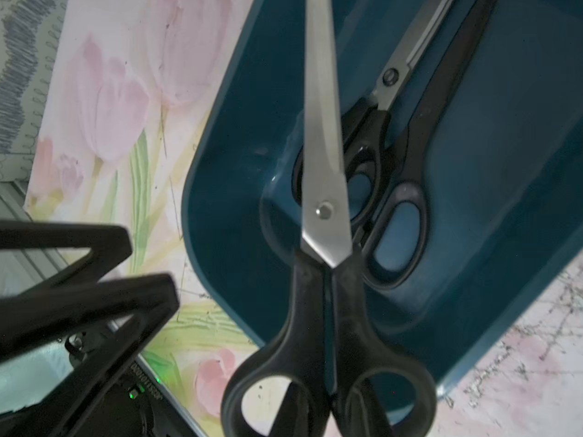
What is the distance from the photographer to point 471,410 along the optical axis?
0.180 meters

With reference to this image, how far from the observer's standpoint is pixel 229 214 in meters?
0.216

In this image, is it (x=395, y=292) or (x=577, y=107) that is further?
(x=395, y=292)

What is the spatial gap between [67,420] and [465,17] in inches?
9.20

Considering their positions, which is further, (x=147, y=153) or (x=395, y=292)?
(x=147, y=153)

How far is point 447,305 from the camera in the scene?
0.574 ft

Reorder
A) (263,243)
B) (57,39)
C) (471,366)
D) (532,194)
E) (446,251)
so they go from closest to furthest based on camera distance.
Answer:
1. (471,366)
2. (532,194)
3. (446,251)
4. (263,243)
5. (57,39)

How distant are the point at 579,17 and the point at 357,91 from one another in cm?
11.4

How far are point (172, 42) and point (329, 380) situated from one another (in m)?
0.272

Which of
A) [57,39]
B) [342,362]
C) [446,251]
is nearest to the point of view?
[342,362]

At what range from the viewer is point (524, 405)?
0.166 m

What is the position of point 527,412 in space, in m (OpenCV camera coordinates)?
(0.138, 0.106, 0.165)

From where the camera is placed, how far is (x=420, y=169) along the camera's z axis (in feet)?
0.581

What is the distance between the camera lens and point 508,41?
5.97 inches

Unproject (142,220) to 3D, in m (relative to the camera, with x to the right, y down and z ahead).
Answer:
(-0.134, 0.002, 0.304)

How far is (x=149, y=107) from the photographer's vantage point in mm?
284

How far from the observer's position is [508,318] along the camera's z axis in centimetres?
11.5

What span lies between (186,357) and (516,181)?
0.961 ft

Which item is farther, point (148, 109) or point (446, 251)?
point (148, 109)

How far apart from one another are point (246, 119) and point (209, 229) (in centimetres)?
6.9

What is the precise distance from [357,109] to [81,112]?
0.284 meters

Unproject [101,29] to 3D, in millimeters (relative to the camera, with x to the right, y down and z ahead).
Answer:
(-170, -160, 304)

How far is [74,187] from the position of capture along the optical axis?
1.151ft
